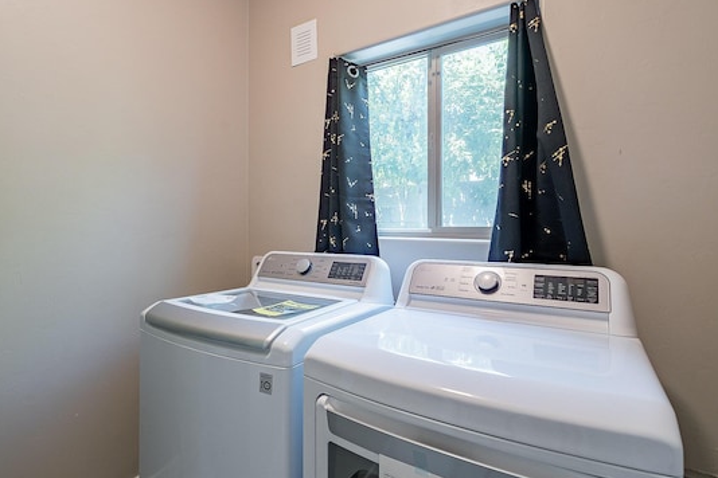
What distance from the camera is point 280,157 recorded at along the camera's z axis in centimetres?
200

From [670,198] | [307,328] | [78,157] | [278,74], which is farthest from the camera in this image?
[278,74]

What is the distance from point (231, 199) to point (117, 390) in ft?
3.47

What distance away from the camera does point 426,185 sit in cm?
172

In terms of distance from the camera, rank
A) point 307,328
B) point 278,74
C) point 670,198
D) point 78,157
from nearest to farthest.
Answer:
point 307,328
point 670,198
point 78,157
point 278,74

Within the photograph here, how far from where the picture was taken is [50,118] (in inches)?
50.9

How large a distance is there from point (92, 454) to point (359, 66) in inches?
82.0

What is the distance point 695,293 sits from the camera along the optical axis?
3.75 feet

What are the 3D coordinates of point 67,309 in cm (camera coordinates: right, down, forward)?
(-113, 27, 137)

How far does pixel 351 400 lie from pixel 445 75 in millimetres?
1454

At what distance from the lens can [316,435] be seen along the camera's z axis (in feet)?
2.68

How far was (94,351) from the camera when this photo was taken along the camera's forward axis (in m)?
1.46

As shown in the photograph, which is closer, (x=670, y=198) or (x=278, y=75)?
(x=670, y=198)

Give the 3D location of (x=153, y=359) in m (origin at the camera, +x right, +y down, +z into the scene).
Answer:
(-0.65, 0.38, 1.13)

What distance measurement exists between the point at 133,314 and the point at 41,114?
87cm

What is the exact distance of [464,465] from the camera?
2.13 ft

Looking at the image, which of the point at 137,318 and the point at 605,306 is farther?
the point at 137,318

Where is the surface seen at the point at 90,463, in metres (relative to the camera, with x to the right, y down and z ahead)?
(-1.09, 0.91, 1.46)

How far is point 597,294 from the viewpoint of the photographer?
1056 millimetres

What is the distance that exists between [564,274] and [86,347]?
1751 mm

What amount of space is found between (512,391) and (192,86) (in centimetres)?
190

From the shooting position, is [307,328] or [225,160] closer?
[307,328]

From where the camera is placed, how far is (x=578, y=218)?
1.22m
